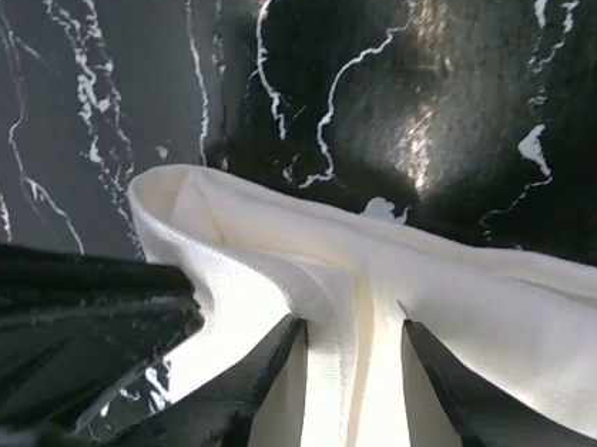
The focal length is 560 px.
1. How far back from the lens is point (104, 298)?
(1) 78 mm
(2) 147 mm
2
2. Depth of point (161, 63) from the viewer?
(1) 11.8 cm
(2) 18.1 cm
2
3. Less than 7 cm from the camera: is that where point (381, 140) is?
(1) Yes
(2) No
2
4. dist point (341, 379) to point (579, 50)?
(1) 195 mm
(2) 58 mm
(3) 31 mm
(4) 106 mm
4
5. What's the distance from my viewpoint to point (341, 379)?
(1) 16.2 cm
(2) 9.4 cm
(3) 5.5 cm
1
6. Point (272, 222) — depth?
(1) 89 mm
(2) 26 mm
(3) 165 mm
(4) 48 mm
3
